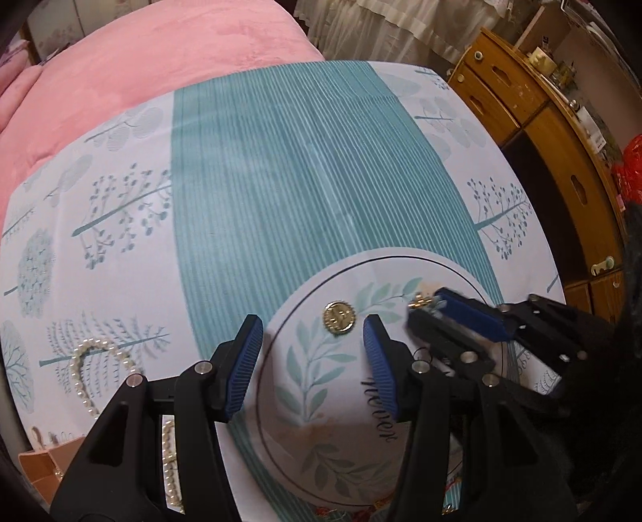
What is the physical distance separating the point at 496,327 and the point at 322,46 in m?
1.646

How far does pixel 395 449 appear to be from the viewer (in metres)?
0.121

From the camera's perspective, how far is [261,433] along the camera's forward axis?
0.383ft

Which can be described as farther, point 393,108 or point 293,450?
point 393,108

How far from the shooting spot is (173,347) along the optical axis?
0.125 meters

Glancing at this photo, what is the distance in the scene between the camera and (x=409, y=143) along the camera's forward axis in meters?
0.199

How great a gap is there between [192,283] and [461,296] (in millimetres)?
166

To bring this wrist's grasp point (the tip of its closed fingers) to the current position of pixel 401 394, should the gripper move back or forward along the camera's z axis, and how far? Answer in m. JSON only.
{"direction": "back", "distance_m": 0.062}

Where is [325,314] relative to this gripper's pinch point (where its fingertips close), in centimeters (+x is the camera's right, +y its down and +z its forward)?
(0.7, 0.2, 1.5)

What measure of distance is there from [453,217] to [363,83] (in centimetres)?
17.4

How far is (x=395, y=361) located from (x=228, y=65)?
1.847 feet

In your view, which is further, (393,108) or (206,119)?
(393,108)

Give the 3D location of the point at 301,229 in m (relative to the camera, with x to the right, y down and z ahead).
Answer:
(-0.008, -0.015, 0.159)

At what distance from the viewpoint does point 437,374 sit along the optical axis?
0.072 metres

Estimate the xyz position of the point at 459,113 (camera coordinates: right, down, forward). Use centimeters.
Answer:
(18.4, -17.7, 23.8)

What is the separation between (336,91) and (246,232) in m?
0.171

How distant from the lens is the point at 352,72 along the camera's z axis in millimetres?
226

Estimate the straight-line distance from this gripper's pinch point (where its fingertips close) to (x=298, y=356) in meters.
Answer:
0.028

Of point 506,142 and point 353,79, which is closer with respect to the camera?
point 353,79

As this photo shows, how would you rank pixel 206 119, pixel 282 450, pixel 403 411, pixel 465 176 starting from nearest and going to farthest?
pixel 403 411 → pixel 282 450 → pixel 206 119 → pixel 465 176

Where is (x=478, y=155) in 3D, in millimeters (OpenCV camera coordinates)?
(184, -109, 216)

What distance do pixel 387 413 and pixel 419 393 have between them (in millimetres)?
85

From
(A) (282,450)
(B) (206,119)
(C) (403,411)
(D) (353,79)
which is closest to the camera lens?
(C) (403,411)

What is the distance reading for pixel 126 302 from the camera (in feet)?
0.418

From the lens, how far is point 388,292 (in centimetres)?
15.4

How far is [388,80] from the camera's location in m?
0.232

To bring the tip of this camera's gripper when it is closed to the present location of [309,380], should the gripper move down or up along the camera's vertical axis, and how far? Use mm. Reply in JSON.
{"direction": "down", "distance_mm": 41}
